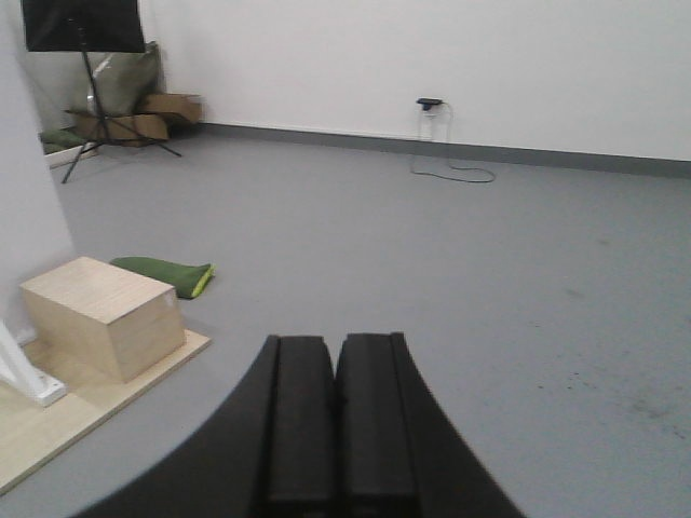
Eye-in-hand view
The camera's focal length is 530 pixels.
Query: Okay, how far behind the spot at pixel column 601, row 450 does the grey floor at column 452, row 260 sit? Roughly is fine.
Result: ~0.9 m
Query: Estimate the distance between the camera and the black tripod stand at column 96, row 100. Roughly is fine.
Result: ~3.7 m
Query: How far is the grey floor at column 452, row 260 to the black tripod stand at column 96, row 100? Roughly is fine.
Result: ~2.8 m
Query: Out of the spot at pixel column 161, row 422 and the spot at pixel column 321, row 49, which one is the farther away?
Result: the spot at pixel column 321, row 49
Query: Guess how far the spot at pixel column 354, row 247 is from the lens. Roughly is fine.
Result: ~2.3 m
